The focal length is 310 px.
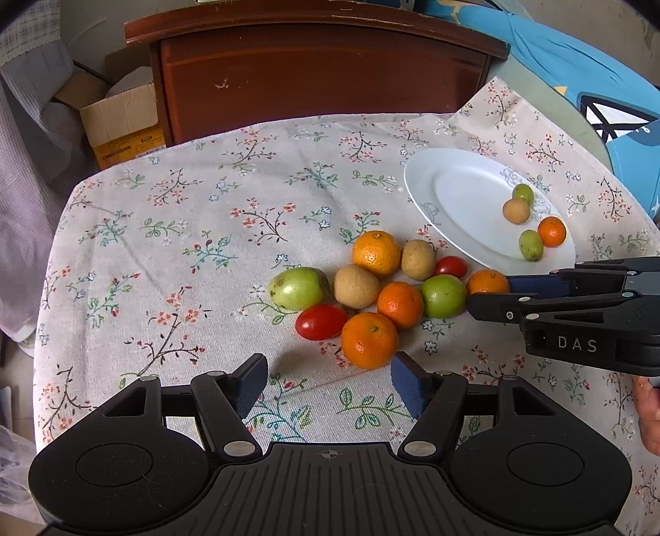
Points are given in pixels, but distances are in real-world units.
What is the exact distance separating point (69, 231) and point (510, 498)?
346 mm

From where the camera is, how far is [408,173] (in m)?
0.280

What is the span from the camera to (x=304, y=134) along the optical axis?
0.319 m

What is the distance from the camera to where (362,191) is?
11.01 inches

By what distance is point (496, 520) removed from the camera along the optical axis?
0.035m

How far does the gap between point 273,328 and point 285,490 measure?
0.477ft

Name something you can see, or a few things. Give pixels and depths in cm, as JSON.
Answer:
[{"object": "tomato", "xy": [321, 322], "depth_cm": 17.6}, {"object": "orange", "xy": [487, 283], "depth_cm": 19.3}, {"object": "cardboard box", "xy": [124, 124], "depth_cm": 33.4}]

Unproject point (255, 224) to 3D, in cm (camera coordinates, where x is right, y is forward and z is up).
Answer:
(-6.1, 24.2, 4.9)

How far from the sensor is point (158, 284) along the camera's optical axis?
7.76 inches

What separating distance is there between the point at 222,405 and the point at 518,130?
473 millimetres

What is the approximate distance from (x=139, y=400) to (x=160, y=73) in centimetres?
32.3

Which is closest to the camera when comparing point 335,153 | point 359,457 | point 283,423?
point 359,457

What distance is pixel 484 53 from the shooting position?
1.035 ft

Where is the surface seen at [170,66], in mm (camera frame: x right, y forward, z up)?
(-164, 225, 224)

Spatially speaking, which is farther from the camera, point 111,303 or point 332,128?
point 332,128

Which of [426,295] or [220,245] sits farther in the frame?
[220,245]

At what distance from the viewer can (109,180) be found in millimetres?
254

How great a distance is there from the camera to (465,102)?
1.270ft
